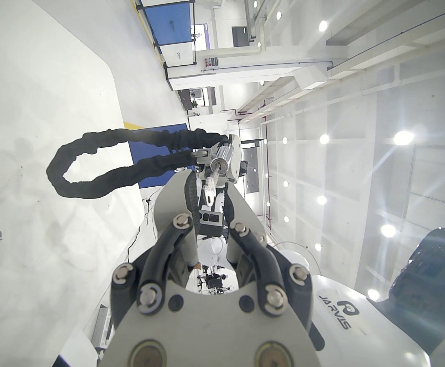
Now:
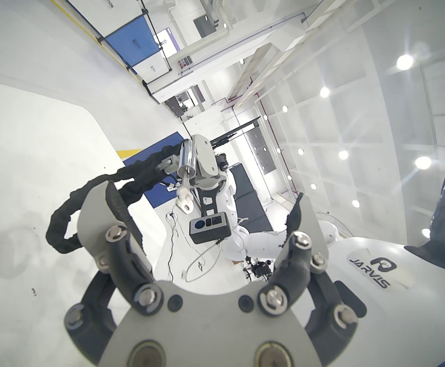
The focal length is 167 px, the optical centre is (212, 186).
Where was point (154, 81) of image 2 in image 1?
[175, 67]
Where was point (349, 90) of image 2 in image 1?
[346, 145]
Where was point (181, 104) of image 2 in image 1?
[192, 99]
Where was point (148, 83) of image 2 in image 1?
[169, 67]
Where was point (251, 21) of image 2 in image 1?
[284, 51]
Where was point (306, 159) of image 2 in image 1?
[288, 192]
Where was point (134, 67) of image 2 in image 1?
[161, 46]
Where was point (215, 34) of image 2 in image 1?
[247, 48]
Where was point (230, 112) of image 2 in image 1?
[235, 124]
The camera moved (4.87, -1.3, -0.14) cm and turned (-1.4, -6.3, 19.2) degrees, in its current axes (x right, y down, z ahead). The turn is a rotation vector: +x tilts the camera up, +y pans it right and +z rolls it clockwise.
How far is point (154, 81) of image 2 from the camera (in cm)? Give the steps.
Same point in image 1: (175, 67)
Lens distortion: small
Corrected for the turn = (175, 67) rotated by (1.4, 6.3, -19.2) degrees = (156, 80)
Disparity in x = 156 - 154 = 2 px, too small to triangulate
Depth by eye ≈ 452.0 cm
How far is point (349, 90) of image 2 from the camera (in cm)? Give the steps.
Same point in image 1: (346, 145)
Lens distortion: too large to triangulate
Depth by eye ≈ 321.9 cm
